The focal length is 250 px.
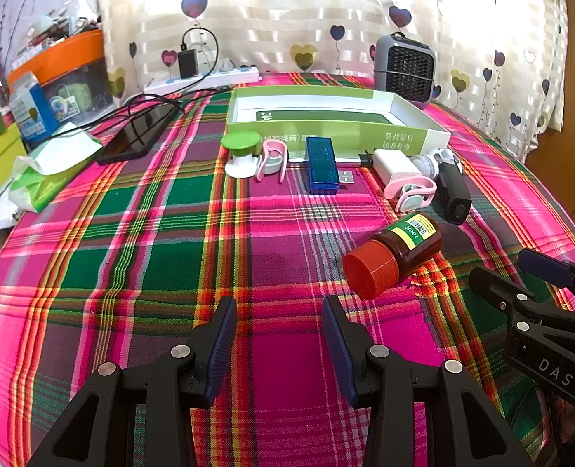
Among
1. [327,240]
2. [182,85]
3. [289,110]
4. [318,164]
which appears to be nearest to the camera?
[327,240]

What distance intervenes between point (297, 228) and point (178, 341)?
0.329 feet

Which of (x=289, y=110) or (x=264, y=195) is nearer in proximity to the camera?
(x=264, y=195)

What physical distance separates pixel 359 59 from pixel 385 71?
267 millimetres

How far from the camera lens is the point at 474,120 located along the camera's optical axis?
61.1cm

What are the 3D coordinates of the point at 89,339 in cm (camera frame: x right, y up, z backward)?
(-11.3, -6.1, -10.3)

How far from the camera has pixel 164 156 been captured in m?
0.237

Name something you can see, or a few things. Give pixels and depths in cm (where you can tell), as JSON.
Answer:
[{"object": "red cap", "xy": [370, 270], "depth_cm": 11.3}, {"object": "grey mini heater", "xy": [405, 67], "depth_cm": 33.3}, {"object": "white charger", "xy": [397, 166], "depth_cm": 19.3}, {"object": "tissue pack", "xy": [50, 172]}, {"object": "power strip", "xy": [208, 82], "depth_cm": 44.8}, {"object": "black phone", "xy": [135, 139], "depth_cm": 26.0}]

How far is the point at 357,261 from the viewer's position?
11.9 cm

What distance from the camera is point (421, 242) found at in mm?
121

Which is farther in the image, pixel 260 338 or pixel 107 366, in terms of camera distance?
pixel 260 338

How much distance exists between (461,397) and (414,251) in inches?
3.15

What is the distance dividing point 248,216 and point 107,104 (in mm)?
551

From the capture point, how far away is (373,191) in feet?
0.650

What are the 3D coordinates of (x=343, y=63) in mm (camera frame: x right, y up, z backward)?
(150, 445, -545)

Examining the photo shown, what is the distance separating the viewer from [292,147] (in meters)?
0.226

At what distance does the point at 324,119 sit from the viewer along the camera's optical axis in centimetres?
30.1

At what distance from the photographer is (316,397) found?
0.310 ft
